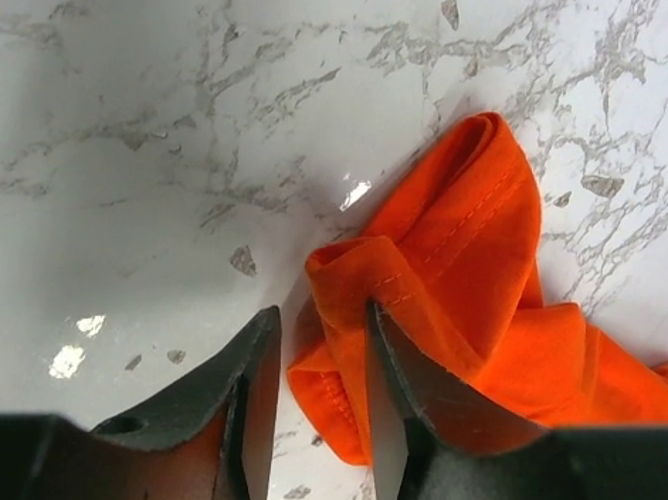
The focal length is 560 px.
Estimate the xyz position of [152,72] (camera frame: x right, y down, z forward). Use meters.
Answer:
(-0.041, -0.040, 0.123)

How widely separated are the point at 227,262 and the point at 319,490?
4.41 inches

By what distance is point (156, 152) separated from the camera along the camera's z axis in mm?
131

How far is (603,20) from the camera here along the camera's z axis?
18.3 centimetres

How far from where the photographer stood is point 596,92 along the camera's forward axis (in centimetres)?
19.6

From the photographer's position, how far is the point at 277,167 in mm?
148

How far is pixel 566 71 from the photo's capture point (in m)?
0.18

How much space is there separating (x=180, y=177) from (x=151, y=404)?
6.8 cm

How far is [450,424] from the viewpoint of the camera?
7.6 centimetres

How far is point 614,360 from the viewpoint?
9.78 inches

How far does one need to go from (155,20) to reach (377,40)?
5.8cm

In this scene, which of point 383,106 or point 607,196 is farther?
point 607,196

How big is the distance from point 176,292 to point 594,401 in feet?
0.62

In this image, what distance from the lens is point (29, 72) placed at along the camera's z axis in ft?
0.37

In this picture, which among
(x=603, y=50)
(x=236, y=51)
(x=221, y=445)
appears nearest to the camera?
(x=221, y=445)

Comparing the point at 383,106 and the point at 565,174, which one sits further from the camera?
the point at 565,174

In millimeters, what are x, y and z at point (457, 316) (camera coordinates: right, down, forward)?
(37, 20, 166)

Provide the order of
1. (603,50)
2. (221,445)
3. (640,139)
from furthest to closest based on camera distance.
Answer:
(640,139) > (603,50) > (221,445)

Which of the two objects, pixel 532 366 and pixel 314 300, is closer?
pixel 314 300

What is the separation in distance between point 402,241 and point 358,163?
1.10 inches

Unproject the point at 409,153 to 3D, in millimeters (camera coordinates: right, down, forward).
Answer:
(22, -29, 167)

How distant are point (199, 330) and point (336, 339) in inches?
1.55

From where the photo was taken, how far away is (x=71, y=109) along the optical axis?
0.389 ft
